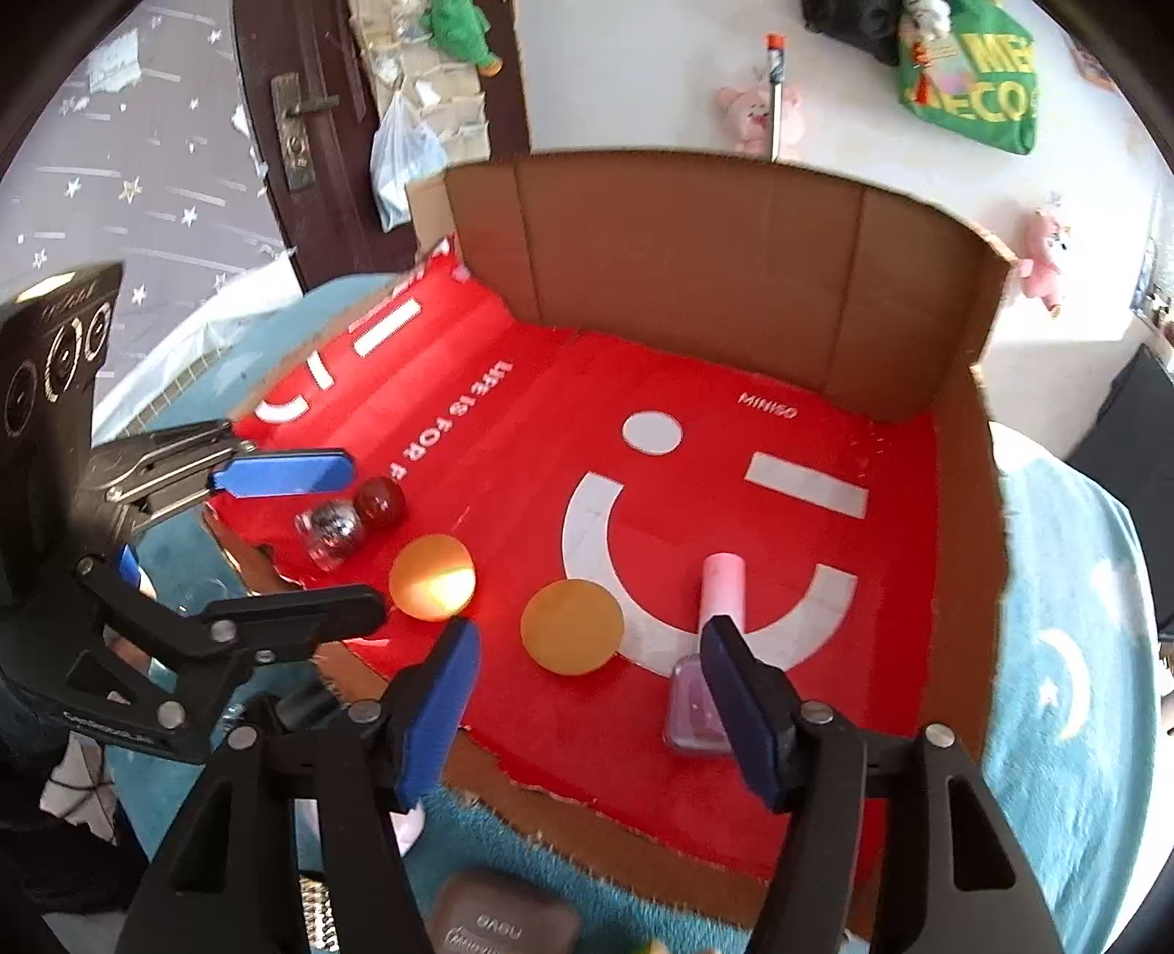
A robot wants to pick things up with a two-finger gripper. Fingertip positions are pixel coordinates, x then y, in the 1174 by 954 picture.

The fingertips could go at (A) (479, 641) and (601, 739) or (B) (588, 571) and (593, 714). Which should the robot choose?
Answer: B

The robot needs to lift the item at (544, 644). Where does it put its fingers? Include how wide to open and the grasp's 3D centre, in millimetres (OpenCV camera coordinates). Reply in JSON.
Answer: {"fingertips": [[575, 712], [576, 574]], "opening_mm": 58, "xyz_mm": [-5, 49, 168]}

